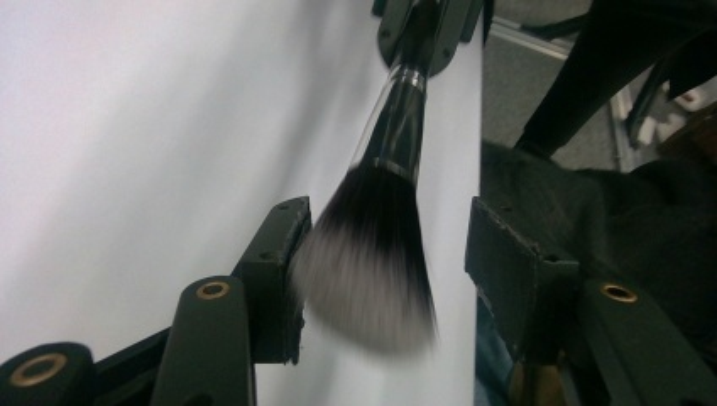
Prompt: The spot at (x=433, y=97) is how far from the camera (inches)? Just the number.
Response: 8.8

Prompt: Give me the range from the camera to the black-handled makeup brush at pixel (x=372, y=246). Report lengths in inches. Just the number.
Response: 3.1

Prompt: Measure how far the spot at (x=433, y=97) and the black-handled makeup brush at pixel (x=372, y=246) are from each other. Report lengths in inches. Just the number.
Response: 6.6

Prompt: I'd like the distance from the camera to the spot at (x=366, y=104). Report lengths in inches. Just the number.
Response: 8.3

